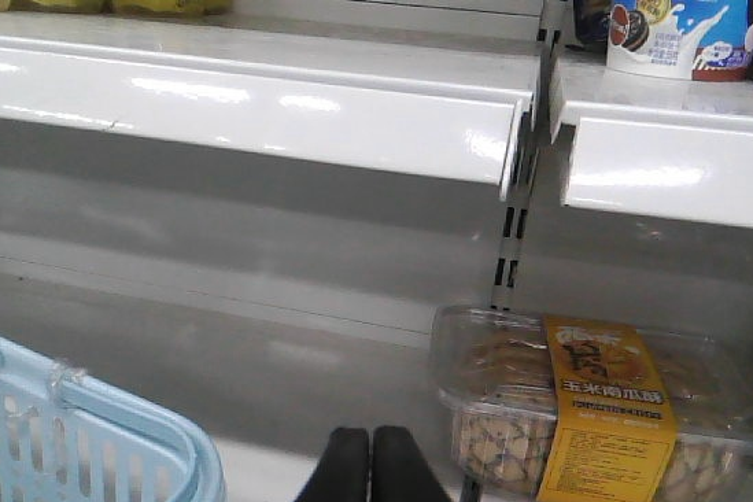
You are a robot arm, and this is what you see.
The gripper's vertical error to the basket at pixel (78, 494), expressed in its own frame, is 167 millimetres down.
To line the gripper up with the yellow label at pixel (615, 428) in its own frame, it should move 158 millimetres to the right and 156 millimetres down.
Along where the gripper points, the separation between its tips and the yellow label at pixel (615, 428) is 275 millimetres.
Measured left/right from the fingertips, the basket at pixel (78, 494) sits 164 millimetres to the left.
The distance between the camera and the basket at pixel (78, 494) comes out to 390 millimetres.
